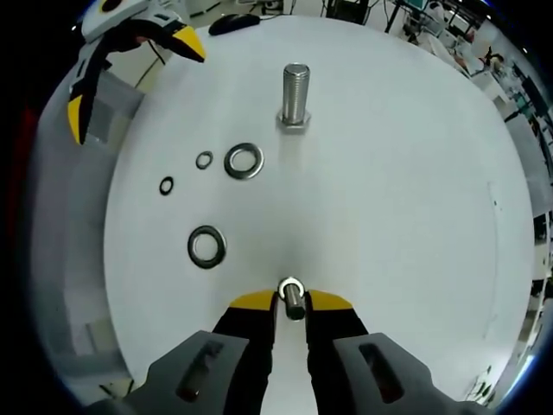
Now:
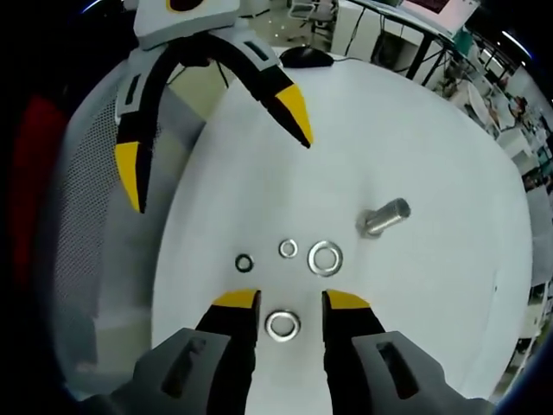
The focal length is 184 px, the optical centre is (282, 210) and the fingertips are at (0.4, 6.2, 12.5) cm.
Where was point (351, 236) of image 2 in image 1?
[272, 135]
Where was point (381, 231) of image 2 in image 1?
[303, 122]
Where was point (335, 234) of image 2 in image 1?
[254, 135]
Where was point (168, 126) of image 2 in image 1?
[117, 109]
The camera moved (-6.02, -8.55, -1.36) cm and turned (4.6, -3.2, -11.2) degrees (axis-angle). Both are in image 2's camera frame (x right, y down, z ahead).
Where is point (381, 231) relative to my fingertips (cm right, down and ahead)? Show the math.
In image 1: (303, 122)
Lens distortion: too large to triangulate
Depth ≈ 16.5 cm
Right of the camera ≈ 9.9 cm
Down from the camera ≈ 2.1 cm
From the fingertips = (right, down, depth) − fingertips = (9.9, 2.1, 16.5) − (0.4, 6.2, 12.5) = (9.5, -4.1, 4.0) cm
Between the fingers? no
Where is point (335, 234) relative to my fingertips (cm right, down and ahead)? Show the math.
In image 1: (254, 135)
Lens distortion: small
Corrected for the turn = (254, 135) rotated by (-4.6, 3.2, 11.2) degrees = (278, 149)
Shift in y = 149 − 234 = -85 px
Pixels from centre = 149 − 210 = -61 px
Depth = (focal length × move down − pixels from centre × move ahead) / shift = (184 × (-8.55) − (-61) × (-1.36)) / (-85) = (-1573.2 − 82.96) / (-85) = -1656.16 / (-85) = 19.5 cm
Right of the camera ≈ 5.8 cm
Down from the camera ≈ 2.7 cm
From the fingertips = (right, down, depth) − fingertips = (5.8, 2.7, 19.5) − (0.4, 6.2, 12.5) = (5.4, -3.5, 7.0) cm
Between the fingers? no
